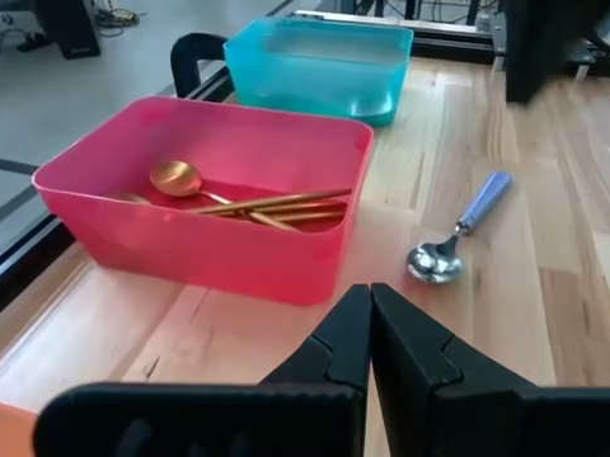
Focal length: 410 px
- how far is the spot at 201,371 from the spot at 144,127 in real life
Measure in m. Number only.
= 0.200
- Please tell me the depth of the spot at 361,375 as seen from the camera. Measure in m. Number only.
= 0.060
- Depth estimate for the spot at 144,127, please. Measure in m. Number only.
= 0.329
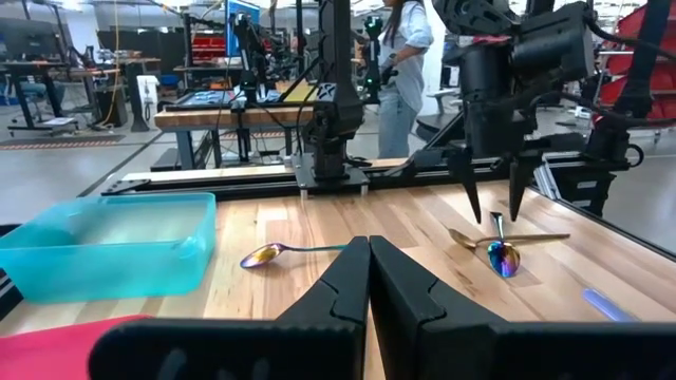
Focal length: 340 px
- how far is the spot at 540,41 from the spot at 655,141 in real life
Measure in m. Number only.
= 4.991
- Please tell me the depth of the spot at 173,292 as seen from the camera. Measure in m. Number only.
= 0.354
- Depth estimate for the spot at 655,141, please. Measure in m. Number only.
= 3.921
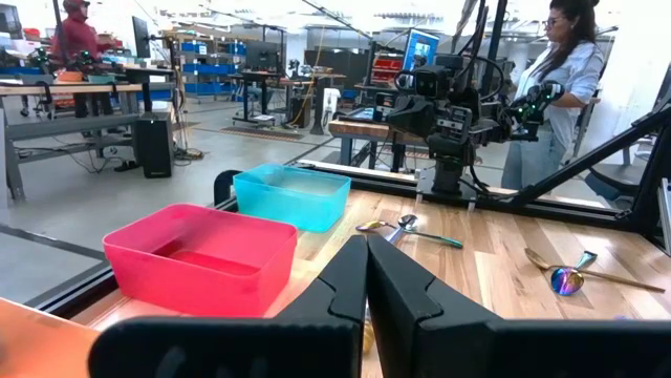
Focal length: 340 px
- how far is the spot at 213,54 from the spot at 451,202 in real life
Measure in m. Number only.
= 5.004
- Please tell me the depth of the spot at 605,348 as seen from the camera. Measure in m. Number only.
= 0.036
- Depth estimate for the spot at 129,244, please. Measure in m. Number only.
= 0.380
